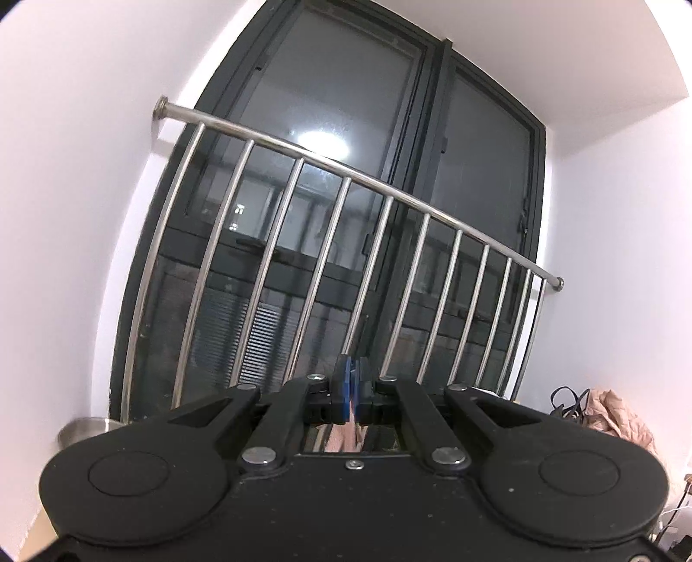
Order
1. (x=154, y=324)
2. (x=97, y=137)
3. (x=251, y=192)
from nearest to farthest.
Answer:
(x=97, y=137)
(x=154, y=324)
(x=251, y=192)

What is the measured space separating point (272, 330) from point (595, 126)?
151.5 centimetres

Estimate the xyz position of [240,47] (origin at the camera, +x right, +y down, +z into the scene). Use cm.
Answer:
(-32.5, -68.3, 69.4)

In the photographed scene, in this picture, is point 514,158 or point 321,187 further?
point 514,158

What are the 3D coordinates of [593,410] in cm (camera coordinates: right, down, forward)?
(73.1, 38.1, 73.2)

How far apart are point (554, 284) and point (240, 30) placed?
137.7 cm

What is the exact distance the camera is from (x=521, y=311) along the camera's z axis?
105.2 cm

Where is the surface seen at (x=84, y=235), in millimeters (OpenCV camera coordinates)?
(-476, -89, 416)

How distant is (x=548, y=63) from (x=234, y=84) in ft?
3.790

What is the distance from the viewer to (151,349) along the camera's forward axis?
0.630 metres

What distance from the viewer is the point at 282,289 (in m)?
0.780

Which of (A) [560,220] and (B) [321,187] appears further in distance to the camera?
(A) [560,220]

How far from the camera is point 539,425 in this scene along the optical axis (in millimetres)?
61

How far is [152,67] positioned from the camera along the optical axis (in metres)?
0.405

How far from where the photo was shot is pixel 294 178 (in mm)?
685

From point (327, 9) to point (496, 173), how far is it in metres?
0.882

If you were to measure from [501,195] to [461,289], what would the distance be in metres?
0.446

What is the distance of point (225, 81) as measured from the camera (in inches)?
27.23

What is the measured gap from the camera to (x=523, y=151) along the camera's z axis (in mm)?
1176

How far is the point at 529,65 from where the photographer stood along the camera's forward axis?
93.5cm

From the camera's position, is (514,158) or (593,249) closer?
(593,249)

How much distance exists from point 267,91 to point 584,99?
49.81 inches

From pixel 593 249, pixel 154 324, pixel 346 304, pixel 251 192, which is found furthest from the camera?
pixel 593 249
